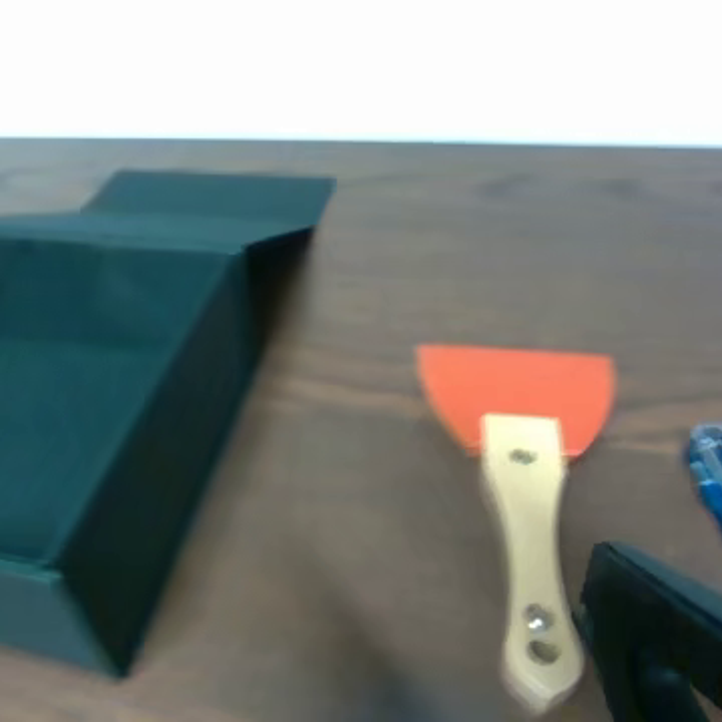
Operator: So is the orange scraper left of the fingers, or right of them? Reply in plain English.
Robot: The answer is right.
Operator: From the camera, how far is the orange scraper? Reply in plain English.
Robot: 0.316 metres or so.
